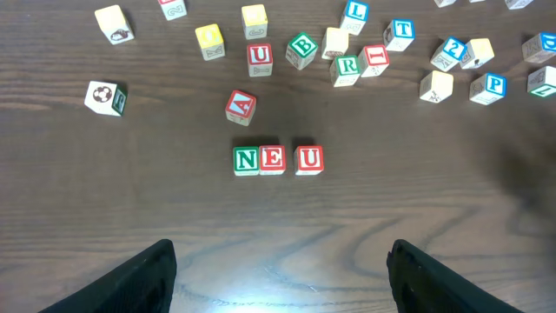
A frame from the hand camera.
Of the patterned cube at x=487, y=90 and the yellow-faced cube at x=209, y=36, the object located farther from the end-effector's fingertips is the patterned cube.
Left/right direction to push the green-lettered cube at x=246, y=153 to the patterned cube at x=487, y=90: right.
Toward the green-lettered cube at x=246, y=153, the yellow-faced cube at x=209, y=36 must move in the image in this vertical direction: down.
